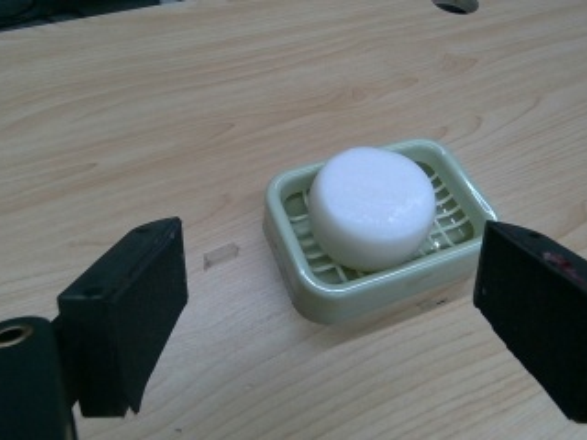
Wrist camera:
How far are the surface at (422, 164) and the dish located at (334, 297) from each other in millimeters? Leave out the unit. Write "NOT_FOUND" for anything that's not in the picture.
116

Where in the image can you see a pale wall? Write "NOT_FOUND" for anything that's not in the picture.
NOT_FOUND

The soap or the surface at (272, 244), which one's closer? Write "NOT_FOUND" for anything that's not in the picture.
soap

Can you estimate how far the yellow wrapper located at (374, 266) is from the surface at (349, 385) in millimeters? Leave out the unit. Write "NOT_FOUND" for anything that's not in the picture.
NOT_FOUND

